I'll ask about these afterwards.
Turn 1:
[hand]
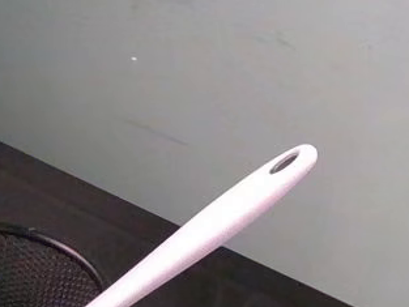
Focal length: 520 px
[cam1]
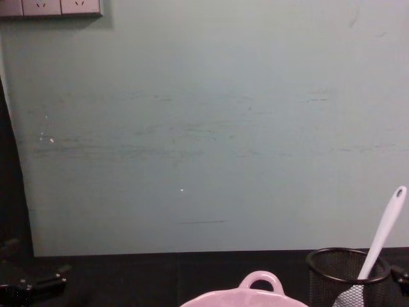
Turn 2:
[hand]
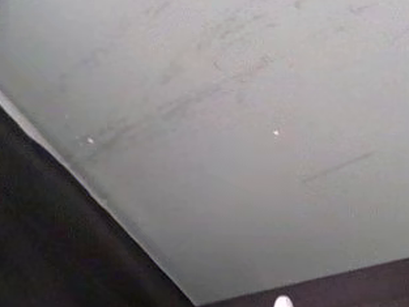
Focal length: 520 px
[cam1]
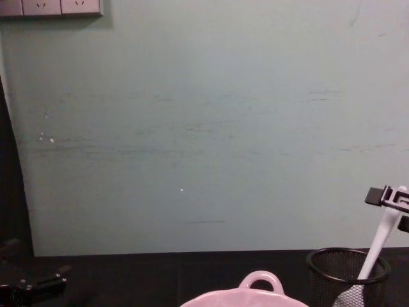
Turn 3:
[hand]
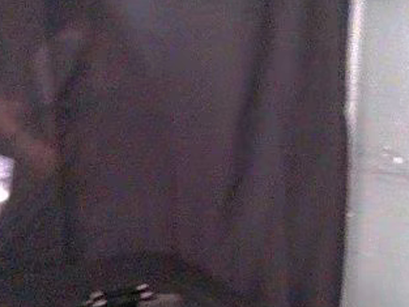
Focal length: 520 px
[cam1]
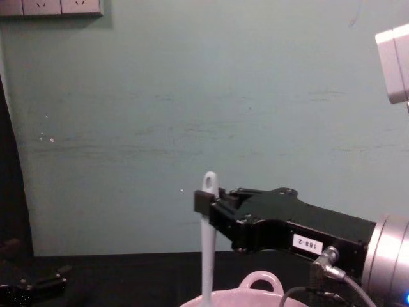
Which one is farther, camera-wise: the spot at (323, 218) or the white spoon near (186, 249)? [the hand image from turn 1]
The spot at (323, 218) sits farther back.
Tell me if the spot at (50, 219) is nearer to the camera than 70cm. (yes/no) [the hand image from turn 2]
No.
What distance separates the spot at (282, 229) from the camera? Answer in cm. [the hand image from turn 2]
Approximately 86.1cm.
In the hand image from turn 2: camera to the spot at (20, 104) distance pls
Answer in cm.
94.5cm, roughly.
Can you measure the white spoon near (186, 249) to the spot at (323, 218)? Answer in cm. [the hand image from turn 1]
Close to 58.4cm.
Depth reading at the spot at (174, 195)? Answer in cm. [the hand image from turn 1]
Estimated at 78.0cm.
